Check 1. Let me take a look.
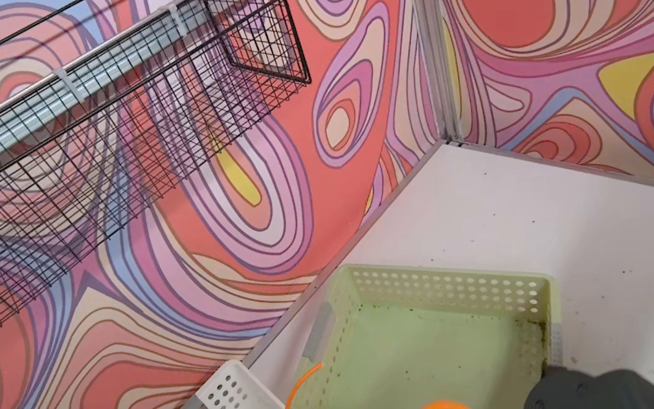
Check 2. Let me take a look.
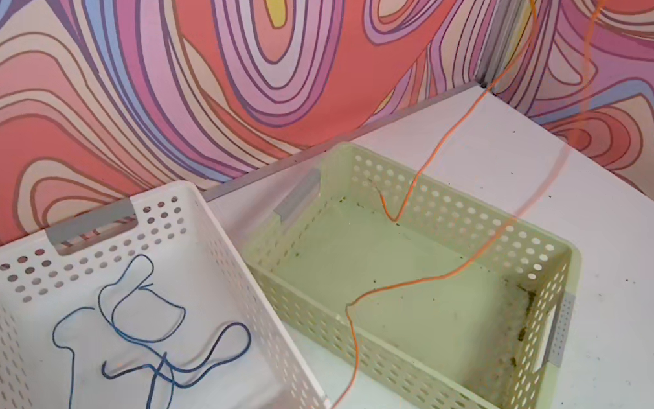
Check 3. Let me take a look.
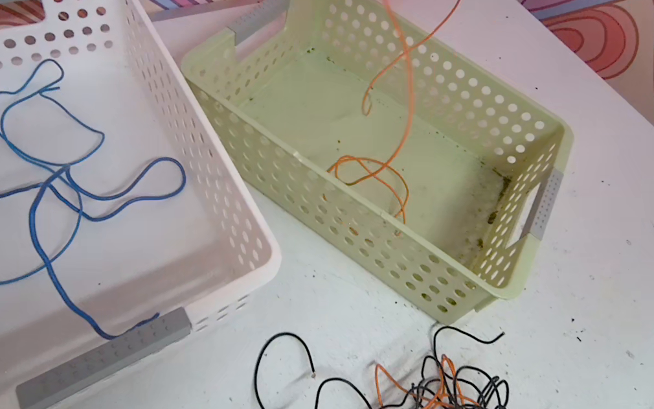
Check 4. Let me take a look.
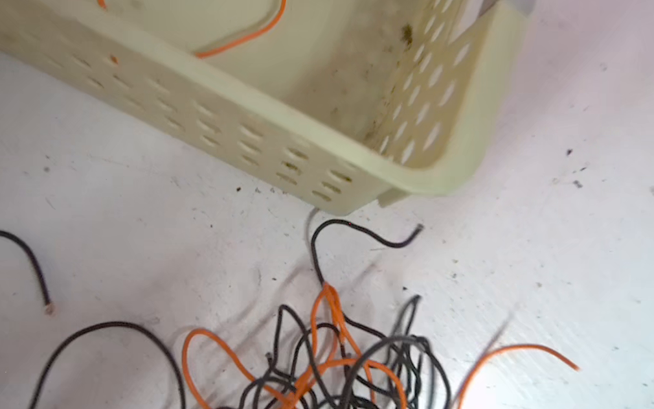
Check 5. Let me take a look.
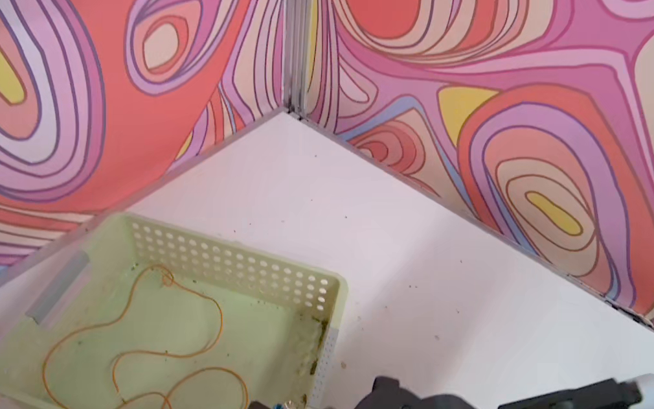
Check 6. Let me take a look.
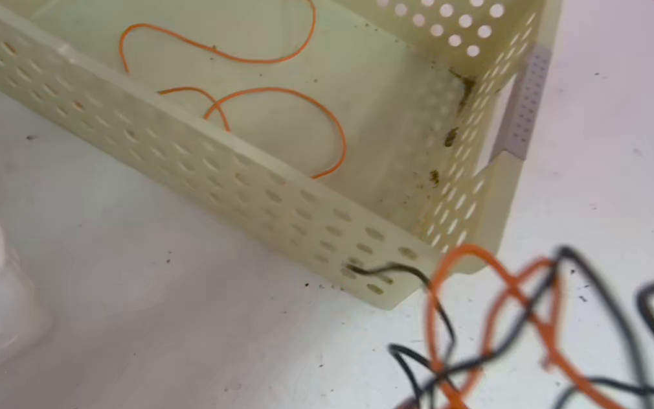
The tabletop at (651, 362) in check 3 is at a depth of 38.7 cm.
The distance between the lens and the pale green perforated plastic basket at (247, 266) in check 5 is 52.2 cm.
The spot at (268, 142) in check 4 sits 13.4 cm from the camera.
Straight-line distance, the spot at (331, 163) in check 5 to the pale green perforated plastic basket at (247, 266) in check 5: 29.3 cm.
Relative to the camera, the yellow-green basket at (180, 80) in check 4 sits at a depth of 10.8 cm.
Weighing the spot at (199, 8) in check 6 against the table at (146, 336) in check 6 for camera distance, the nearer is the table at (146, 336) in check 6.
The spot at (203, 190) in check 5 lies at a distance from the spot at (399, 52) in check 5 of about 37.5 cm.
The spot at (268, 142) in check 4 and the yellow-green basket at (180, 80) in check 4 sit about 3.4 cm from each other.
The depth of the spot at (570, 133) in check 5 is 58.9 cm.
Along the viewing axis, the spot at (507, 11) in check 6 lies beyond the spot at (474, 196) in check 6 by 9.4 cm.
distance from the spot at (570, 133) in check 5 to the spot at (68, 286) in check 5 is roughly 64.4 cm
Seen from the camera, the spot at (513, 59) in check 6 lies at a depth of 25.7 cm.
